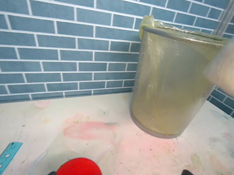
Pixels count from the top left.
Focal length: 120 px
### Work out how far pixel (41, 62) is from pixel (89, 57). (in meters) Format: JSON
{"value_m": 0.171}

### Work out how far pixel (21, 130) is from pixel (75, 78). (in meters) Format: JSON
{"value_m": 0.257}

### Work out how far pixel (146, 109) is from pixel (86, 48). (in meters) Format: JSON
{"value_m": 0.313}

### Order pixel (75, 78) and pixel (107, 157) by distance to the camera: which is closest? Format: JSON
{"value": "pixel (107, 157)"}

### Is it pixel (21, 130) or pixel (86, 48) that's closer to the camera? Format: JSON
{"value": "pixel (21, 130)"}

### From the camera's point of view, is pixel (146, 109) or pixel (41, 62) farther away? Format: JSON
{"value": "pixel (41, 62)"}

### what depth is pixel (89, 57) at
(in meters) Format: JSON
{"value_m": 0.515}

